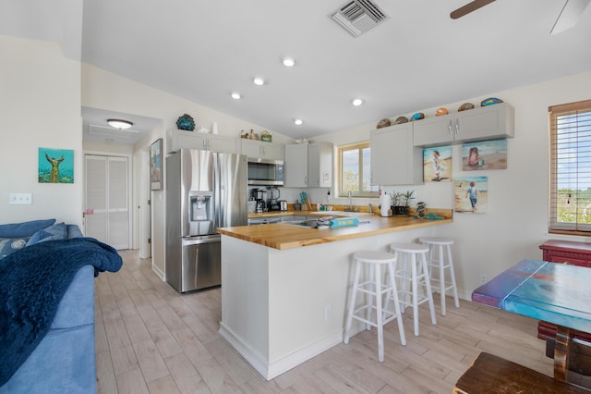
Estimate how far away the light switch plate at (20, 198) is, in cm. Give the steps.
Edge pixels: (8, 198), (32, 198)
True size: about 23.3 cm
Apparent size = 32 - 8 = 24 px
Focal length: about 280 px
Depth = focal length * true size / apparent size = 280 * 23.3 / 24 = 271.8 cm
